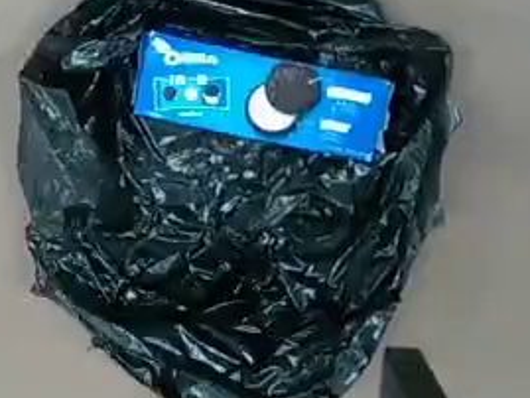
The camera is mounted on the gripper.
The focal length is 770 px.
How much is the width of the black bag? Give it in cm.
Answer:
About 32.9 cm
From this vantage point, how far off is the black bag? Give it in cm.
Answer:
About 62.8 cm
